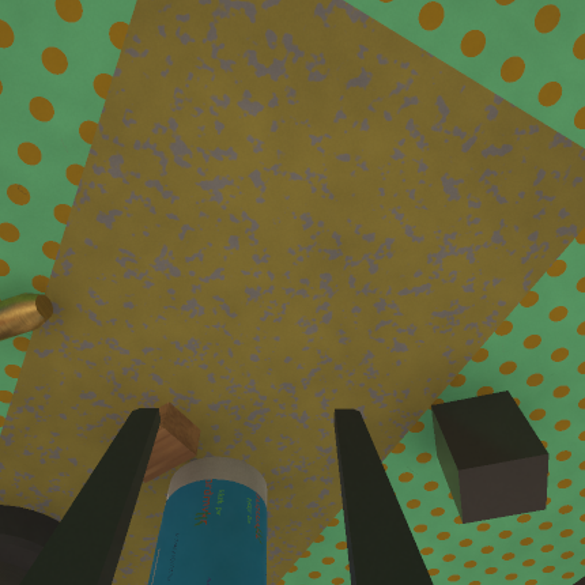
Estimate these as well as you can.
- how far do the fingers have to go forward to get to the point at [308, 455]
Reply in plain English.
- Something like 97 mm.
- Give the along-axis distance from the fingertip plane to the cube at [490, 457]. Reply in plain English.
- The cube at [490, 457]: 62 mm.
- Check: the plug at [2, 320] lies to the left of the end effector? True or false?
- True
